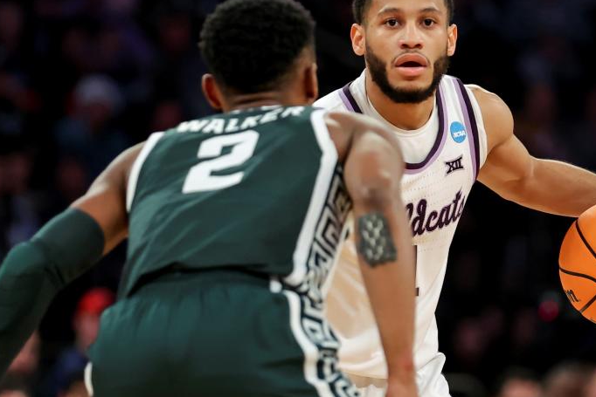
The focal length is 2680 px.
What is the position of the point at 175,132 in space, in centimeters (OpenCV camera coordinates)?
(-35, -19, 757)

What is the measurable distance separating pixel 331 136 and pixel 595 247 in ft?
12.3

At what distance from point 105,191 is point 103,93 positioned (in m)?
15.8

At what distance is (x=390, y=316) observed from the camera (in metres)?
6.97

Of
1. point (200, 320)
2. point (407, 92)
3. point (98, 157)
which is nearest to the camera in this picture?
point (200, 320)

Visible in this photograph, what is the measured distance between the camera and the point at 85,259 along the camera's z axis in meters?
7.34

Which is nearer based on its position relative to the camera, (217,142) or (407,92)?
(217,142)

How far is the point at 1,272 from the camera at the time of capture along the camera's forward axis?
287 inches

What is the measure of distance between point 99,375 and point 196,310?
32 cm

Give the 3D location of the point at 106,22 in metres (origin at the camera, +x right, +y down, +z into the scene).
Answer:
(-1.75, -1.61, 24.40)

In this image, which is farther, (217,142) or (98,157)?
(98,157)

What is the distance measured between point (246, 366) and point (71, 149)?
639 inches

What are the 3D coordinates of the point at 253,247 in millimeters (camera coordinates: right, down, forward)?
(-114, 127, 6931)

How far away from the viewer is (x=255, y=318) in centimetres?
677

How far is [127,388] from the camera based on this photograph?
6735 mm

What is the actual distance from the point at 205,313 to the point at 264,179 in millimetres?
500

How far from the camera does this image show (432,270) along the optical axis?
1049 centimetres

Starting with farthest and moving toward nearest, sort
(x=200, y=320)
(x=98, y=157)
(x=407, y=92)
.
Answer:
(x=98, y=157), (x=407, y=92), (x=200, y=320)

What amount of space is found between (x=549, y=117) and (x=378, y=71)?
15.9m

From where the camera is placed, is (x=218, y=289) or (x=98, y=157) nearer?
(x=218, y=289)

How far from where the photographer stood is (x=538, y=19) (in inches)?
1116

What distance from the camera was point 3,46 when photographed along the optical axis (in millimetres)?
23095

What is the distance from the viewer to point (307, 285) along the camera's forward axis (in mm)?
7097
